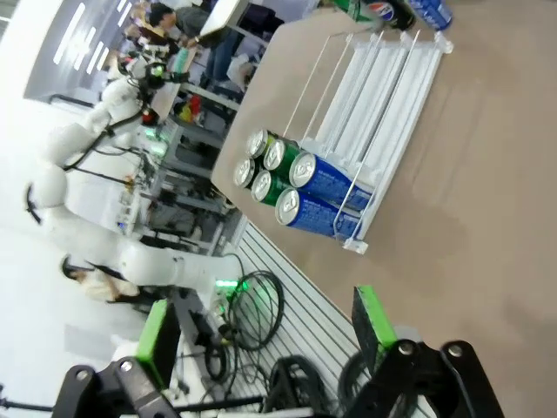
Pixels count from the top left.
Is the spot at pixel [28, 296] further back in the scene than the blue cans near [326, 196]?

yes

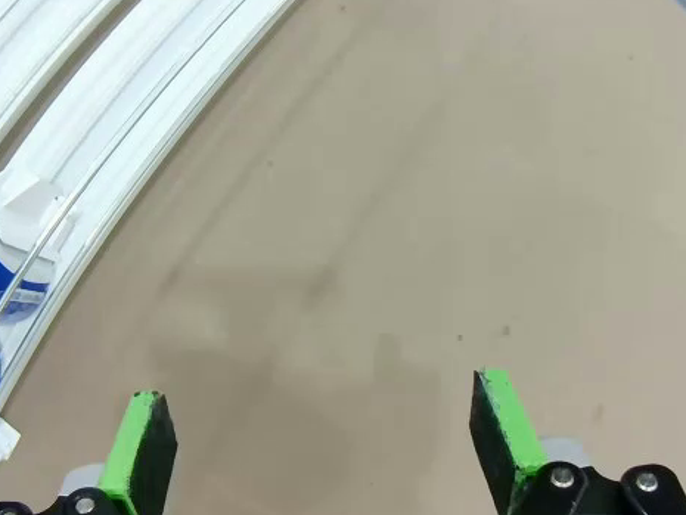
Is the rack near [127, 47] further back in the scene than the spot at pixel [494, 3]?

no

